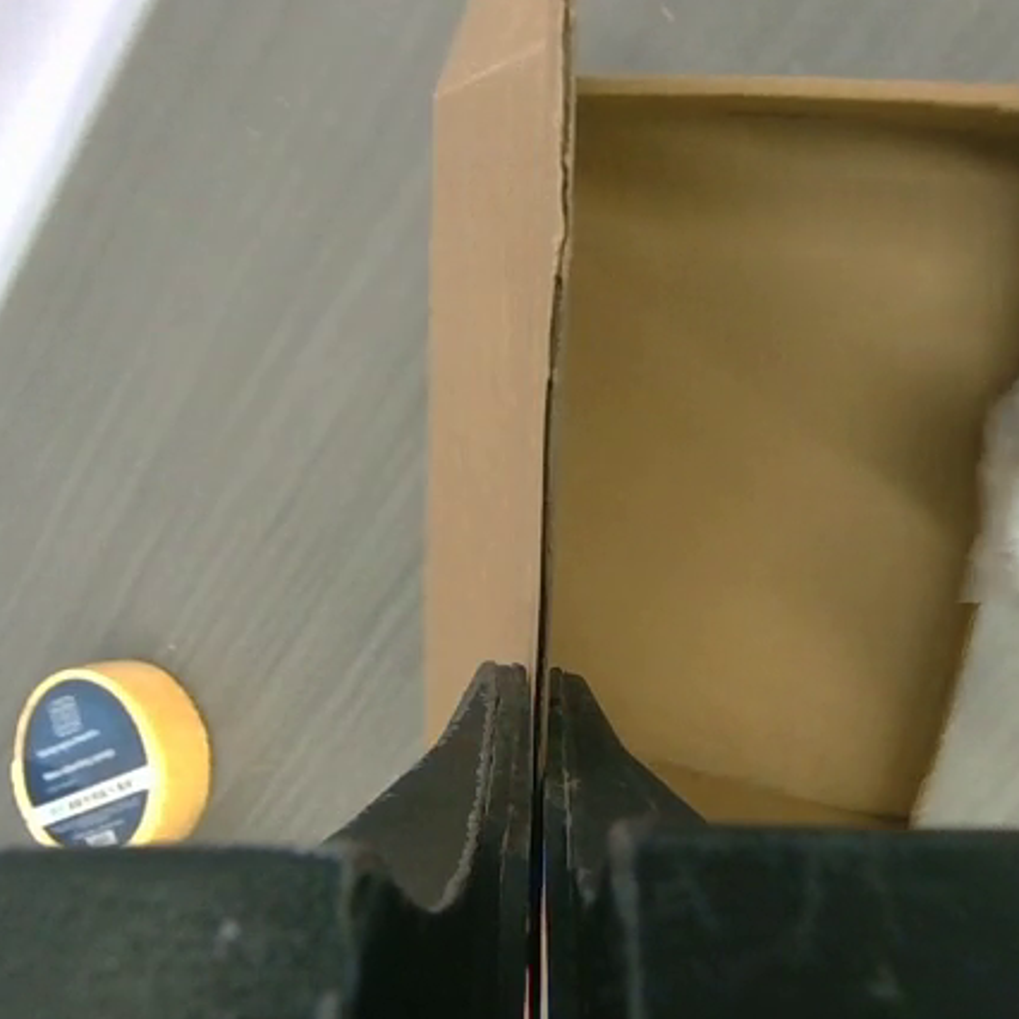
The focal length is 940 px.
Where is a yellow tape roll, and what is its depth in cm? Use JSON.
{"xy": [113, 754], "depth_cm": 47.3}
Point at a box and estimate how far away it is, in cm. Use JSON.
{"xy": [735, 309], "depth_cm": 33.0}
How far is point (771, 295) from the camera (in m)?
0.32
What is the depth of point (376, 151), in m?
0.44
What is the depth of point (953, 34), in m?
0.34
